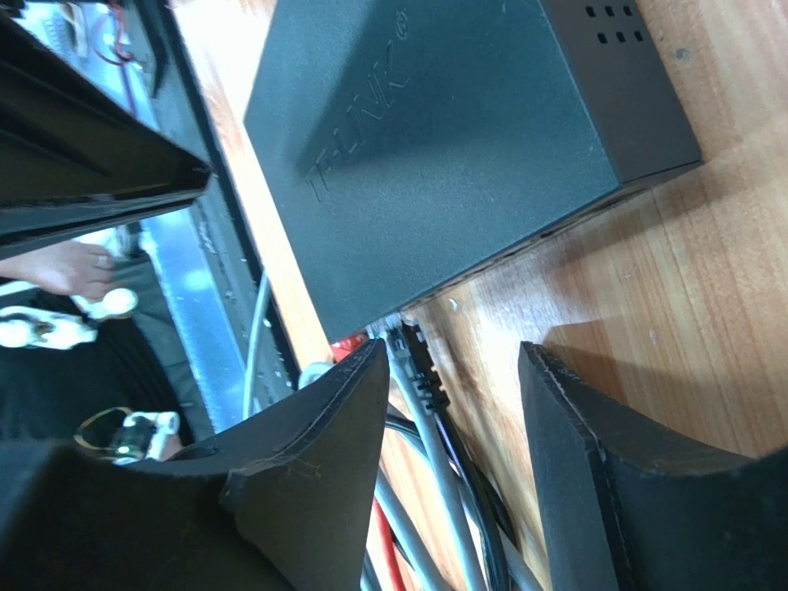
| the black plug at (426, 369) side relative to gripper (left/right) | left |
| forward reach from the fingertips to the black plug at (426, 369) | 18 mm |
